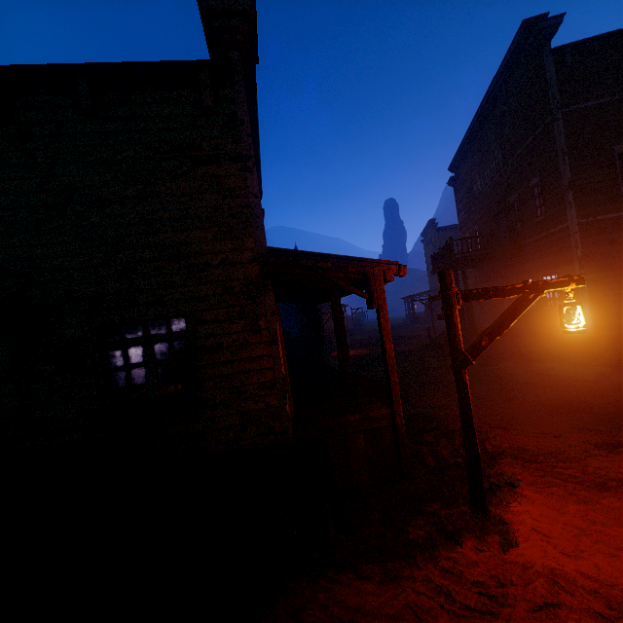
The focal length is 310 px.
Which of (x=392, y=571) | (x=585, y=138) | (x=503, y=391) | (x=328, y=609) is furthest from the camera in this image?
(x=585, y=138)

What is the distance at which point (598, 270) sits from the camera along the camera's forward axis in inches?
433

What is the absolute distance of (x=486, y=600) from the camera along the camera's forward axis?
3105 mm

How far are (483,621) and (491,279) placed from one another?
65.6 ft

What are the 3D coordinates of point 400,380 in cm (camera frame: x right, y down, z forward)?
(352, 271, 1230)

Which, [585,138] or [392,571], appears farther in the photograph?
[585,138]

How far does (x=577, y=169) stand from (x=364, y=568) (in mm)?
14071

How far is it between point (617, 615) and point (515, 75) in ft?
58.6

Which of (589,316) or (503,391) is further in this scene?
(589,316)

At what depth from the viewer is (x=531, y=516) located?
4.14 metres

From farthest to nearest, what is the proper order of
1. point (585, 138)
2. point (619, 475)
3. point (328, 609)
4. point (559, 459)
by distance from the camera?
point (585, 138)
point (559, 459)
point (619, 475)
point (328, 609)

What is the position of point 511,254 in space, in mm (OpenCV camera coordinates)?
(10135, -2885, 15781)

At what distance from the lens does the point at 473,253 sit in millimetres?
22328

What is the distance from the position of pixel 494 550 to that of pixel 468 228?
75.0 feet

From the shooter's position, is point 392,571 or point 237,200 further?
point 237,200

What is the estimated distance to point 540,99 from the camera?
1195cm

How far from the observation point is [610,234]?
10898 millimetres

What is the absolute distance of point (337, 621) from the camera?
3098 mm

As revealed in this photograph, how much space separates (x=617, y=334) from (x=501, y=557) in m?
11.6

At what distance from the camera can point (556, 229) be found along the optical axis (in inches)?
476

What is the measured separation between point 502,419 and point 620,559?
4156 mm

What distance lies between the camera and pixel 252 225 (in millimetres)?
5094

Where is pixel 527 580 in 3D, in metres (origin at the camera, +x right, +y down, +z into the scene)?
(2.25, 2.81, 3.25)
